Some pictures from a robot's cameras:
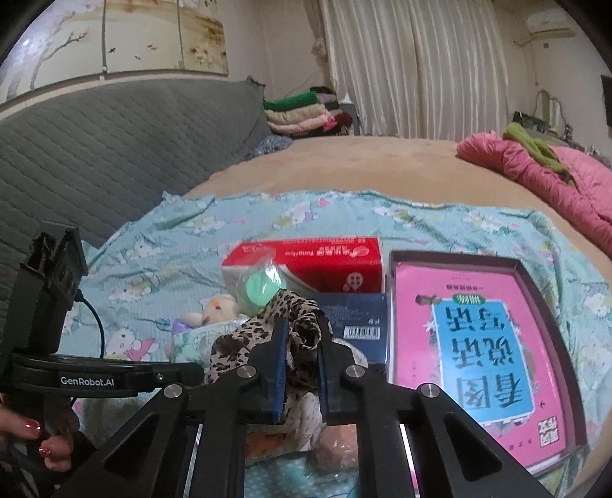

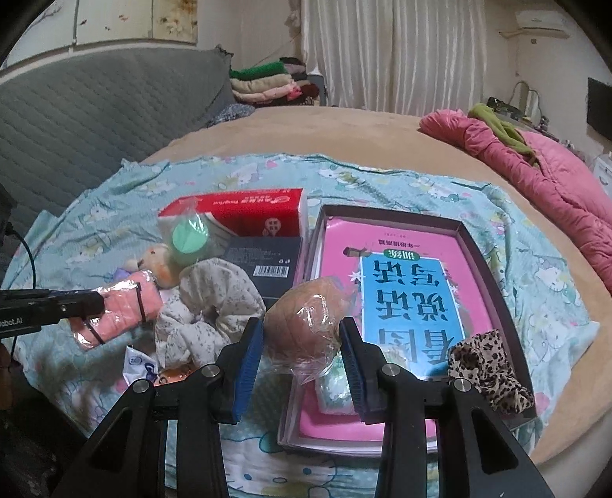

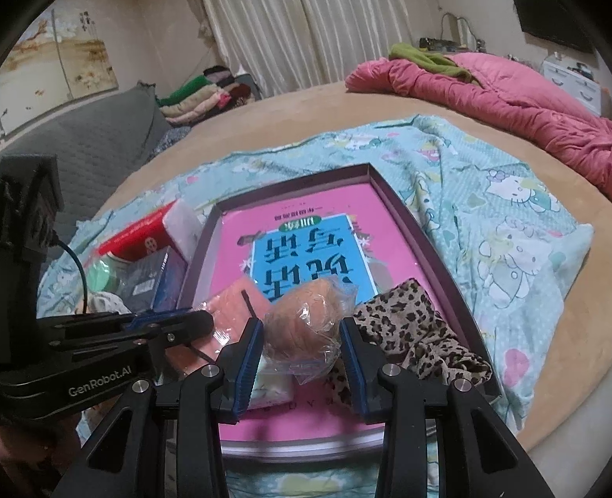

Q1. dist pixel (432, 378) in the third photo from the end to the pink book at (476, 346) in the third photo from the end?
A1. 6.9 cm

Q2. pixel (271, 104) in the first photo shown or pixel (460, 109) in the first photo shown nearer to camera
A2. pixel (271, 104) in the first photo shown

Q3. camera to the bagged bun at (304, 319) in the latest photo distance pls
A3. 10.6 cm

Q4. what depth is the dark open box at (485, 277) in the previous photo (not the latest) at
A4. 24.3 cm

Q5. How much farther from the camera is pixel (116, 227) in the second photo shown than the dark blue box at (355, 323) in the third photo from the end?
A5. 17.6 cm

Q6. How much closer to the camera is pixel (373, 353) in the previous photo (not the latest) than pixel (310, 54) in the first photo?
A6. 201.5 cm

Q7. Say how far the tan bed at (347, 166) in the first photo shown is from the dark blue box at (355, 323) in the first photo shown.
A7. 75.9 cm

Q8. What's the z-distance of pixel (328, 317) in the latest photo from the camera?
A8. 11.0 cm

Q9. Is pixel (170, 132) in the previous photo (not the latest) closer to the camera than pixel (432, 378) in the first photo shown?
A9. nope

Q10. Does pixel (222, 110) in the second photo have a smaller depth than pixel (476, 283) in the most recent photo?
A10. nope

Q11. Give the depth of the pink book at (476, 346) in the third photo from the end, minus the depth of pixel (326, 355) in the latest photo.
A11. 9.6 cm

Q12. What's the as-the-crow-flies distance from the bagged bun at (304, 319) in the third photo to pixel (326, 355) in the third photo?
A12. 2.0 cm

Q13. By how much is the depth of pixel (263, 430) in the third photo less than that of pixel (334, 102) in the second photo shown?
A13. 224.4 cm

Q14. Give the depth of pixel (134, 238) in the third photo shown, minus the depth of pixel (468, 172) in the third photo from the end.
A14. -51.8 cm

